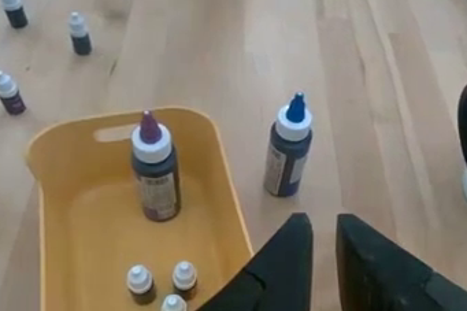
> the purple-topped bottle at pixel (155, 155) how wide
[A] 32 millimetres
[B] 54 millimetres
A
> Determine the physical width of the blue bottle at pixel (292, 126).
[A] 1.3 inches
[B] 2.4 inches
A
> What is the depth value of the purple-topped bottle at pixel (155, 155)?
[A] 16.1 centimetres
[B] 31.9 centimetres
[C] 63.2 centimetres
B
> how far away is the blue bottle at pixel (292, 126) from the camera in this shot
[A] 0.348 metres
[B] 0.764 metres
A
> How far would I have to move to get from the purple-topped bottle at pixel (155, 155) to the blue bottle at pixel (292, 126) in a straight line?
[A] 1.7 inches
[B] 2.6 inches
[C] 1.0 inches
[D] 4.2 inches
D
